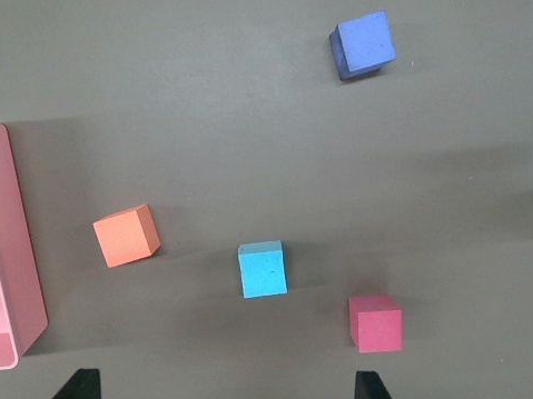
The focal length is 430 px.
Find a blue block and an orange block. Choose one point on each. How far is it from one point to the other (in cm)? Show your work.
Blue block: pixel (361, 41), depth ≈ 51.5 cm
Orange block: pixel (128, 238), depth ≈ 55.5 cm
Offset across the image ≈ 37.5 cm
Depth offset = 55.5 - 51.5 = 4.0 cm
Straight-line distance = sqrt(offset across the image^2 + depth offset^2) = sqrt(37.5^2 + 4.0^2) = 37.7 cm
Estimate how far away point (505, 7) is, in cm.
56.6
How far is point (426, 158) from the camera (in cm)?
60.0
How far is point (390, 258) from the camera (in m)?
0.62
